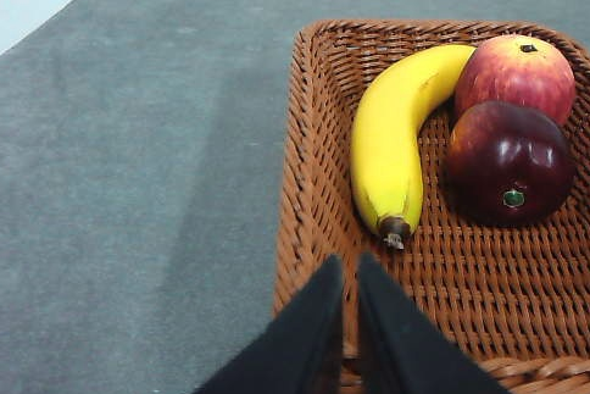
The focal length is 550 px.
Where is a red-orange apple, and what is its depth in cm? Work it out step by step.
Location: (515, 75)
Endpoints: (461, 74), (574, 82)
Span in the image = sqrt((574 - 461)^2 + (82 - 74)^2) = 113 px
Real span ≈ 6.6 cm
Distance = focal length * real span / span in the image = 550 * 6.6 / 113 = 32.1 cm
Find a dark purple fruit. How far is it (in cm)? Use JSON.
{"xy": [508, 161], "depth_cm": 27.2}
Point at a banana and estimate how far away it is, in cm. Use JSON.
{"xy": [396, 143], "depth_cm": 29.6}
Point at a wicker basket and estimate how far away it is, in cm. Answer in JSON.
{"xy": [561, 308], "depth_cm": 25.8}
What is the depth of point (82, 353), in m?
0.23
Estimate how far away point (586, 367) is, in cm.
17.9
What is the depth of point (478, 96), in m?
0.33
